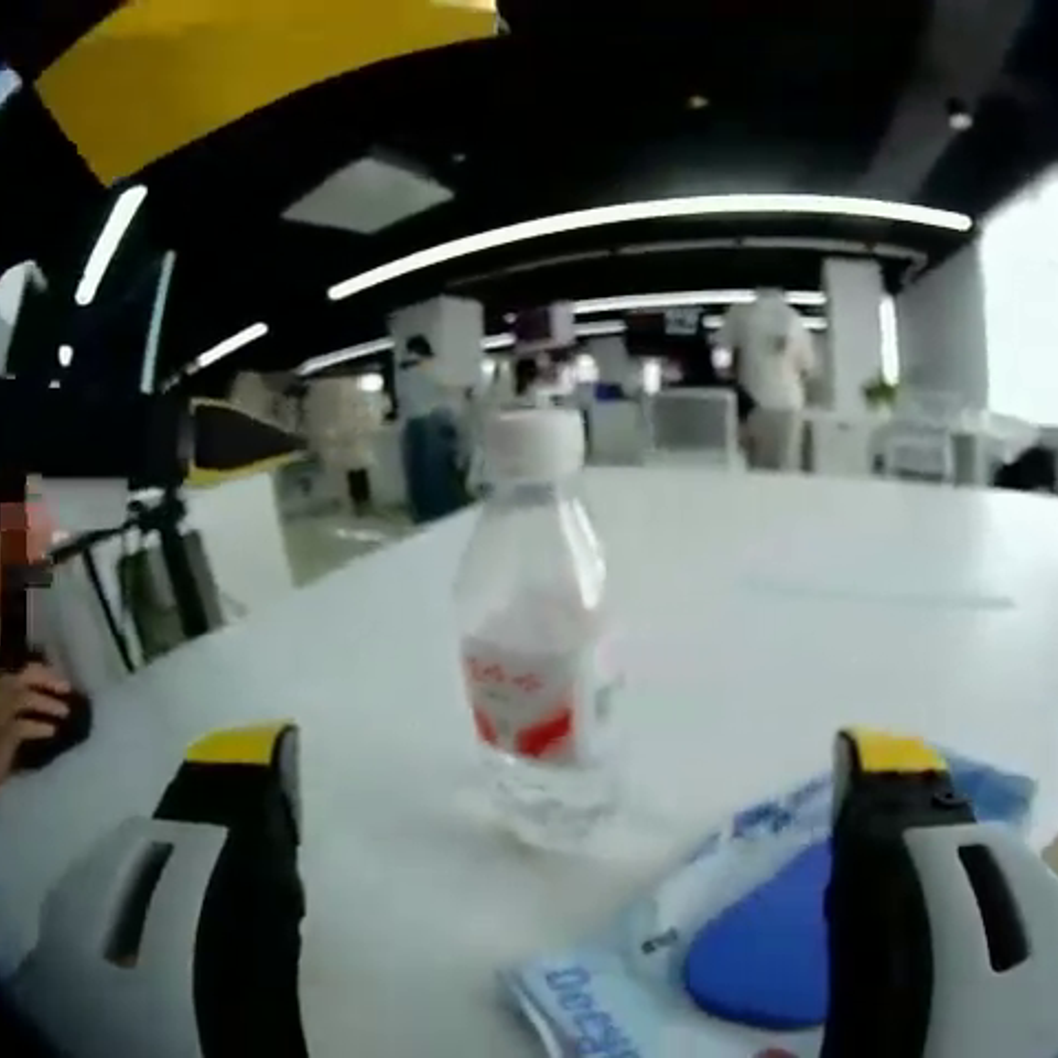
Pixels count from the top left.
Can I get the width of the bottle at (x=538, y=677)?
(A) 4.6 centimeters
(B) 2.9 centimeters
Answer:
A
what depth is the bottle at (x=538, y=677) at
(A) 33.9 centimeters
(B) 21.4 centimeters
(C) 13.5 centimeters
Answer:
C
